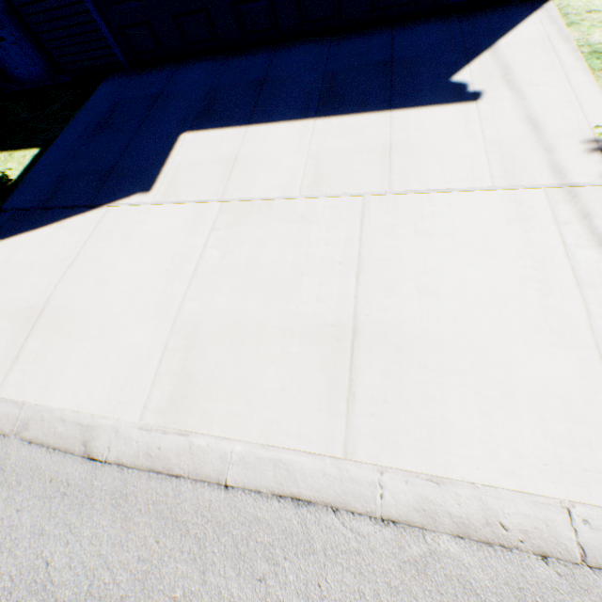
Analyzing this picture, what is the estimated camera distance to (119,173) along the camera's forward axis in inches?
219

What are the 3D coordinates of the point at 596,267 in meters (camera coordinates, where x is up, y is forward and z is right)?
(0.33, 2.99, 2.94)

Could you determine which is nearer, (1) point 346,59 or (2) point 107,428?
(2) point 107,428

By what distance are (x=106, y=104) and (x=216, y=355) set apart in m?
7.41

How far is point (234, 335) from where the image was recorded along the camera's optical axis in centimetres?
338

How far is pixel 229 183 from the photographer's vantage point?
4805mm

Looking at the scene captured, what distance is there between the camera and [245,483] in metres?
2.70

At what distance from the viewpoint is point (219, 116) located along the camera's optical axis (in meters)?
5.86

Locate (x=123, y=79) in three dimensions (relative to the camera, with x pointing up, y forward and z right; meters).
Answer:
(5.61, 7.62, -4.49)

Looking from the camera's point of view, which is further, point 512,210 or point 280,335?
point 512,210

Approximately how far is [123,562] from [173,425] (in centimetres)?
111

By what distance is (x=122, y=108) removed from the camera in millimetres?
6836

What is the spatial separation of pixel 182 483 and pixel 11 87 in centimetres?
1240

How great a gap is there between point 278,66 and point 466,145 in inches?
177

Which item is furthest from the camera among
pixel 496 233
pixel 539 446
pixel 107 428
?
pixel 496 233

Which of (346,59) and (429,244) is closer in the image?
(429,244)

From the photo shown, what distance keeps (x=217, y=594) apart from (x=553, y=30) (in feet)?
29.2

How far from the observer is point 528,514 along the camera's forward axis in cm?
223

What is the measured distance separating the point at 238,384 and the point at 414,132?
4.39 m

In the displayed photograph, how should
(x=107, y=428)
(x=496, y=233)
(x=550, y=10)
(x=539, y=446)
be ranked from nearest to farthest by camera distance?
(x=539, y=446), (x=107, y=428), (x=496, y=233), (x=550, y=10)

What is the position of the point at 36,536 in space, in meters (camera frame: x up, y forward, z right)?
(-2.21, 2.82, -2.48)

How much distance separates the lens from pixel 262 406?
2.97 m

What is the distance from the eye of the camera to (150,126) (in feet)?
20.3
